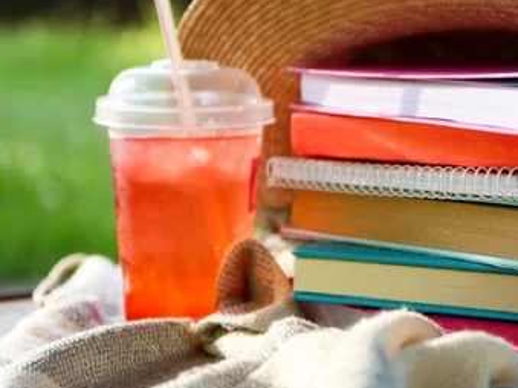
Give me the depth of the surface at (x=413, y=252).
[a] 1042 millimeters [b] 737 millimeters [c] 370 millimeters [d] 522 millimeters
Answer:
a
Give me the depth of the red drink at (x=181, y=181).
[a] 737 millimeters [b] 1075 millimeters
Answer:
b
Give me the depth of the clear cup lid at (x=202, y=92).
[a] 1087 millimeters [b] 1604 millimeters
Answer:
a
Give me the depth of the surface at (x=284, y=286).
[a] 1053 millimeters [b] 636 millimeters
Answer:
a
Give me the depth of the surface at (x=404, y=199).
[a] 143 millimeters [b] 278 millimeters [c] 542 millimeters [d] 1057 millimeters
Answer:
d
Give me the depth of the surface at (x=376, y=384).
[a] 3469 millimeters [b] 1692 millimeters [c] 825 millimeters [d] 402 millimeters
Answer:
c
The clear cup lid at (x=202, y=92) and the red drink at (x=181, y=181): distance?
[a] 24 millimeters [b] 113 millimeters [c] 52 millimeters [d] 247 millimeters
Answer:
c
